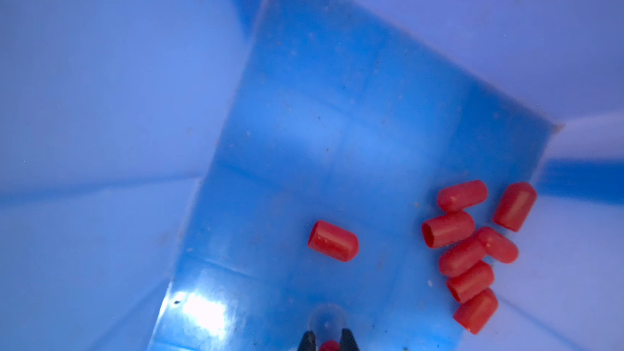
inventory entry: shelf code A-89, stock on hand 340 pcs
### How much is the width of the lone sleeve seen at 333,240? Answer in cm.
1.1 cm

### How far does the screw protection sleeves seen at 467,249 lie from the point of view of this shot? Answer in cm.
10.3 cm

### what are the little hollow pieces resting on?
the blue bottom of the bin

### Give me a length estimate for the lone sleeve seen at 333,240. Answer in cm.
2.0 cm

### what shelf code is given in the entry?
A-89

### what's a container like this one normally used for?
it's used for holding or storing loose items.

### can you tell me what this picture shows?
it looks down into a blue bin with several small red caps, most of them clustered to the right and one off on its own.

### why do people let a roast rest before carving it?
resting helps the meat hold onto its juices when it's cut.

